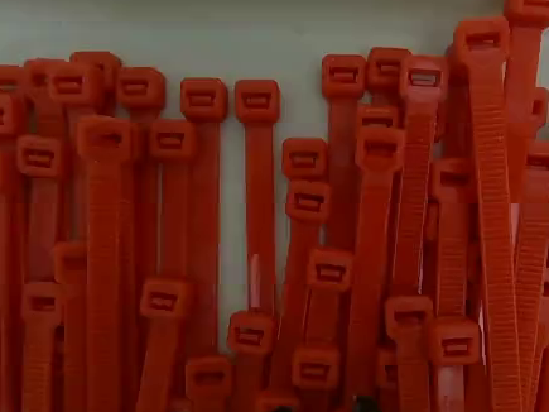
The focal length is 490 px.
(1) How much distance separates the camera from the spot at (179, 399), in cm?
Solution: 10 cm
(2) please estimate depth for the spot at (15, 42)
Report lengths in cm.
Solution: 11 cm
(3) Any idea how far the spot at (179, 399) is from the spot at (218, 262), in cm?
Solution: 3 cm
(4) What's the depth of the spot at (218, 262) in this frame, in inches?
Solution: 4 in
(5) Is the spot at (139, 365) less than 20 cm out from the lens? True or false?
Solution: true
